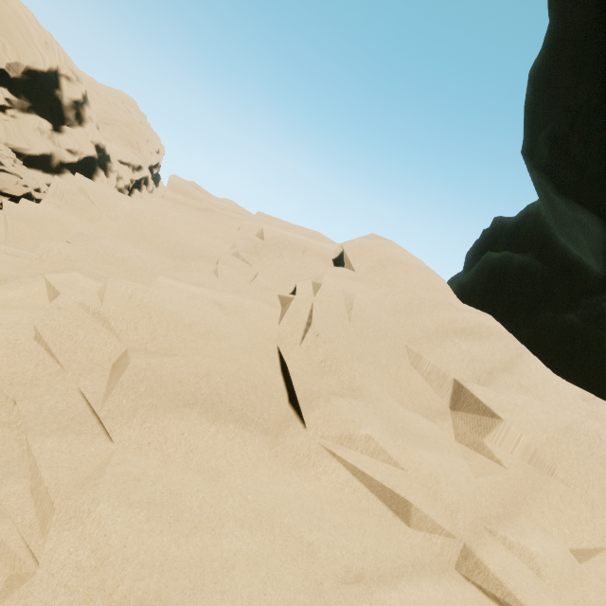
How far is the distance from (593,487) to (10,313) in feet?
16.0

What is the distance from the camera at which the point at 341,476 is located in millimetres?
2178

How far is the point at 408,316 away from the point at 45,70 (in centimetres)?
3281

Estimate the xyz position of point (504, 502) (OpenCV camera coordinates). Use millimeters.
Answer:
(1632, 1616, 2457)

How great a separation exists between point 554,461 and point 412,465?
144 cm

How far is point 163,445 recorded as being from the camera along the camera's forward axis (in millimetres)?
1823

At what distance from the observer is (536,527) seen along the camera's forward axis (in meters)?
2.35

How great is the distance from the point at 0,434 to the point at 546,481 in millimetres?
4055

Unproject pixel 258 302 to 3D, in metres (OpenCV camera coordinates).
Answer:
(-0.52, -0.01, 3.51)

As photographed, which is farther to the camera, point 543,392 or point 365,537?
point 543,392

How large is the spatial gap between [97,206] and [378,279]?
15.9 ft

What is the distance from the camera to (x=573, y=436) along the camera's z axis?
8.93ft

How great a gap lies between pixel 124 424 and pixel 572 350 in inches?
465

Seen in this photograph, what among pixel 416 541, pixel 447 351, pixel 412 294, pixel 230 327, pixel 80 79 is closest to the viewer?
pixel 416 541

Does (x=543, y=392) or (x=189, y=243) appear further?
(x=189, y=243)

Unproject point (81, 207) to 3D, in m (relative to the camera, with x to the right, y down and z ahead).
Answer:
(-3.77, -1.62, 5.16)

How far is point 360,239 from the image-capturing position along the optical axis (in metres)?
4.62

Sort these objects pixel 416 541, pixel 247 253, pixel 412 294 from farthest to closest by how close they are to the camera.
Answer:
pixel 247 253 > pixel 412 294 > pixel 416 541

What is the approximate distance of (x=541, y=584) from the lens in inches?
80.0

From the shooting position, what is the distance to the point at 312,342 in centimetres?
288

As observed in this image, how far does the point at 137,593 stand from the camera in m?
1.24

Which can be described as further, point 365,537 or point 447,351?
point 447,351

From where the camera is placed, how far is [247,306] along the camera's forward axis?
3348mm
